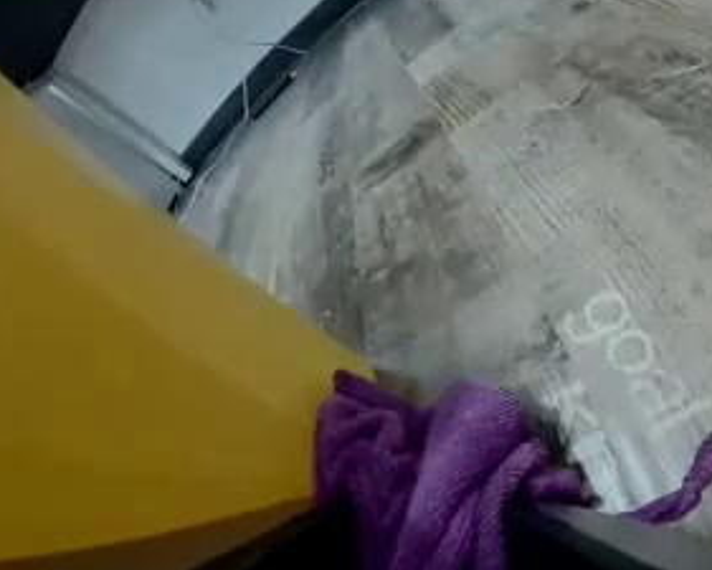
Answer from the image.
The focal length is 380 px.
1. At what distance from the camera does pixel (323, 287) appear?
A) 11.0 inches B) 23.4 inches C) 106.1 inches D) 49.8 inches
A
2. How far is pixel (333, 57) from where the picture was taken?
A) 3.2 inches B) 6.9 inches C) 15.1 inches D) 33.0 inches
D
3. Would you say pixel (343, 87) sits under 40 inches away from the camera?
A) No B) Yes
B
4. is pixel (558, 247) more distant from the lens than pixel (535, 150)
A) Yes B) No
B
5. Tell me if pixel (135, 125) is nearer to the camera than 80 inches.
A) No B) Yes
B
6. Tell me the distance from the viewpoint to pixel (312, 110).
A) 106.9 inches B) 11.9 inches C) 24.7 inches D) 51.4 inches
C
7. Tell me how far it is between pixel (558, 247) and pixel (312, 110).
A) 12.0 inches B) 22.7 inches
B
